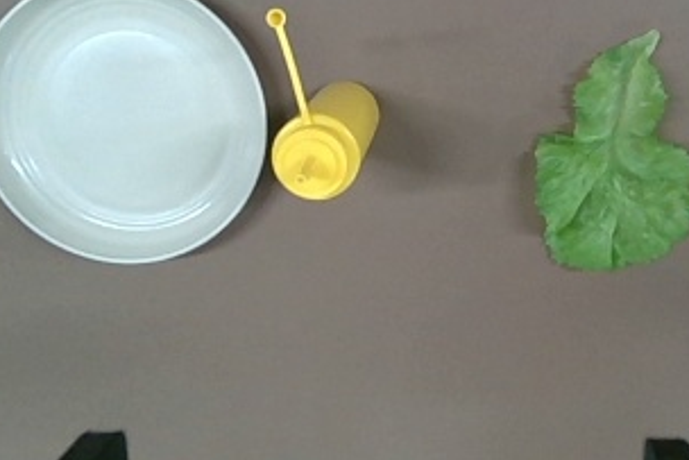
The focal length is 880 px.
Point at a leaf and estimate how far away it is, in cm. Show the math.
Position in the image: (615, 186)
Endpoints: (585, 78), (637, 263)
Size in the image = √((637 - 585)² + (263 - 78)²) = 192 px
Real size ≈ 13.8 cm
Distance from the camera = focal length × real size / size in the image = 880 × 13.8 / 192 = 63.2 cm
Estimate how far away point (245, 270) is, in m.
0.633
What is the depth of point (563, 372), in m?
0.651
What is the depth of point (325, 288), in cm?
63.7
